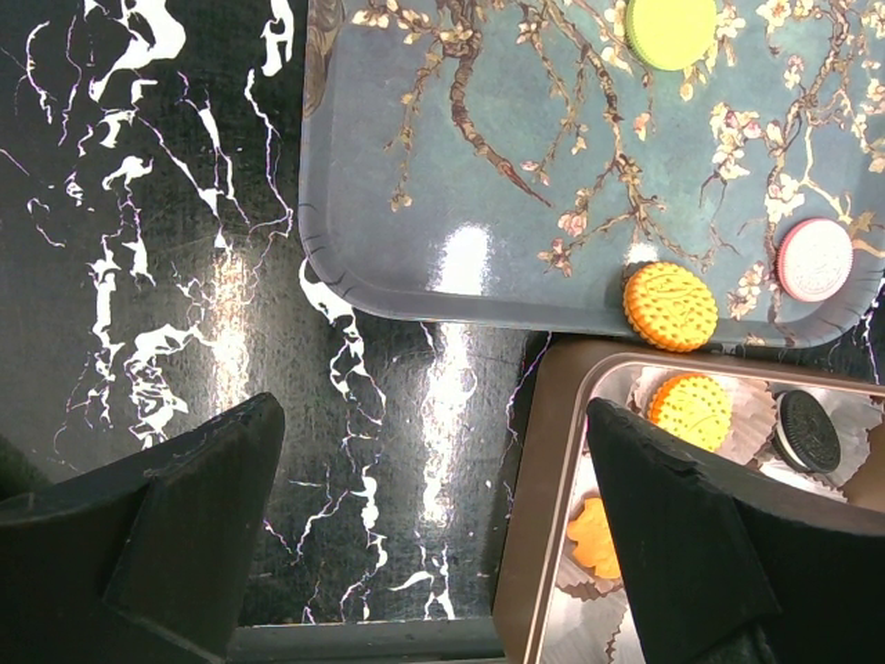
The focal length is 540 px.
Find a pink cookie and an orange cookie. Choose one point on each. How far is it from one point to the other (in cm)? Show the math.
Pink cookie: at (816, 255), depth ≈ 28.9 cm
Orange cookie: at (671, 310), depth ≈ 25.9 cm
Difference in the image plane ≈ 9.8 cm
Depth difference = 28.9 − 25.9 = 3.0 cm
Total distance = √(difference in the image plane² + depth difference²) = √(9.8² + 3.0²) = 10.2 cm
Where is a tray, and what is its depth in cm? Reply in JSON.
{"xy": [495, 159], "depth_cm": 25.7}
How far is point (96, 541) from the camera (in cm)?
6.6
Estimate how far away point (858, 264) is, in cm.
29.4
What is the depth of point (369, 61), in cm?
24.1
